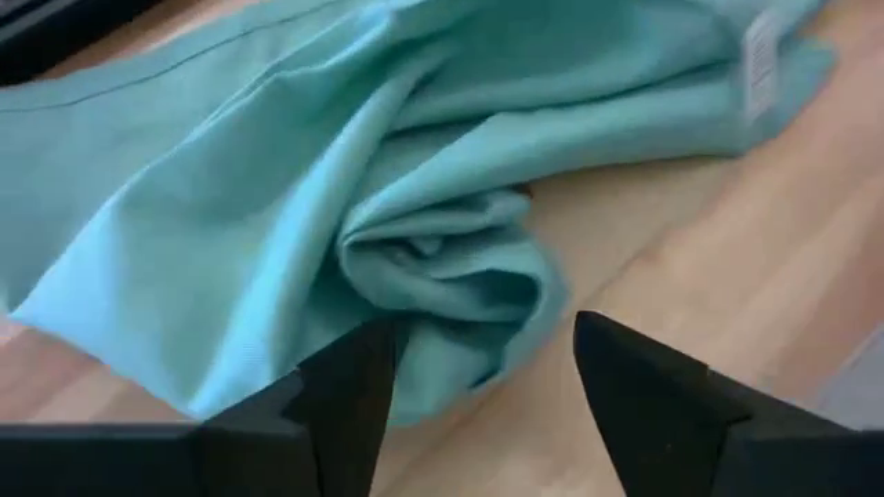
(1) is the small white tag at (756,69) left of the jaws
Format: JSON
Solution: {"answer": false}
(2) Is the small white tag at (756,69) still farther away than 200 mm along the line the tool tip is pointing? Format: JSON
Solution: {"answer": false}
